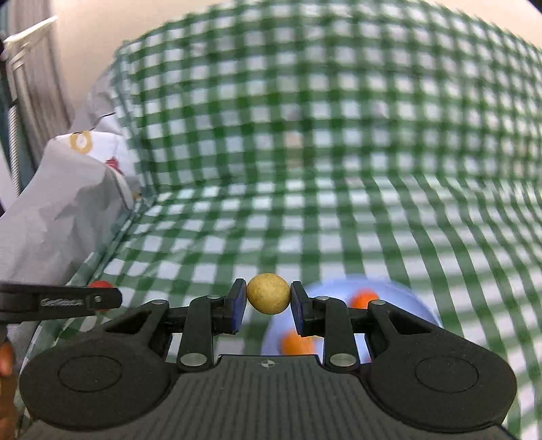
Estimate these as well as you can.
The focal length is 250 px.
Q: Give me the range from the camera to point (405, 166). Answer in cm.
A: Around 49 cm.
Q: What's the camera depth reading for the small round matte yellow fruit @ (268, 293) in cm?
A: Around 13 cm.
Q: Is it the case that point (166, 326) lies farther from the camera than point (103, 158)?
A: Nope.
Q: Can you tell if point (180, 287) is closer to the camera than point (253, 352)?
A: Nope.
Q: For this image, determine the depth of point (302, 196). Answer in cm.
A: Around 48 cm.
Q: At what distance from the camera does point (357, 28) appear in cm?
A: Around 37 cm.
